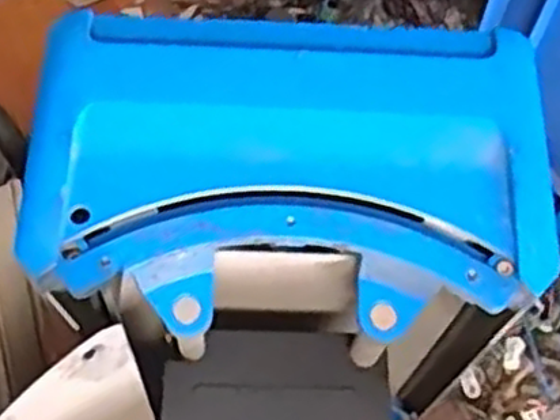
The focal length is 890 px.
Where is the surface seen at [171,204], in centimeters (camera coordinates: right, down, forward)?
(-4.5, -0.2, 37.3)

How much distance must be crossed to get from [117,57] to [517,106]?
0.177 meters

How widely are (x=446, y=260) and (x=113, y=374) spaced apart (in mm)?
141

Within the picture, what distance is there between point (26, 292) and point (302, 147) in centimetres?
15.8

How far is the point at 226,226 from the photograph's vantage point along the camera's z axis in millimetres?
365

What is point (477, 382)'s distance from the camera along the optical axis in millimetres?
602

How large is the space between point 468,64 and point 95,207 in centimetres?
17.5

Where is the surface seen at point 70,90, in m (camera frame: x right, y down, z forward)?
(-0.091, -0.052, 0.384)

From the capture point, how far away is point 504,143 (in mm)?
383

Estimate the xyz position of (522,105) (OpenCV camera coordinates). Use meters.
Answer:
(0.107, -0.046, 0.393)

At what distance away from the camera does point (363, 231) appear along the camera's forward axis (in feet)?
1.208

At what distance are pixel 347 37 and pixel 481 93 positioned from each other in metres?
0.065

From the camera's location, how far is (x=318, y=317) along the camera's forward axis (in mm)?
467

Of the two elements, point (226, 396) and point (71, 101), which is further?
point (226, 396)

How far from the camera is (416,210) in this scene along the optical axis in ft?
1.237

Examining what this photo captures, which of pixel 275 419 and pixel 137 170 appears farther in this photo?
pixel 275 419

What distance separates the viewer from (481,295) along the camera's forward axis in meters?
0.362

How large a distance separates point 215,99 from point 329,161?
5.7 centimetres

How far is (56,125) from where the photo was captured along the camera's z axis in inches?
14.90

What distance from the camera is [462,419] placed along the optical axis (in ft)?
1.936

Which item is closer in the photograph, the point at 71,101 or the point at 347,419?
the point at 71,101
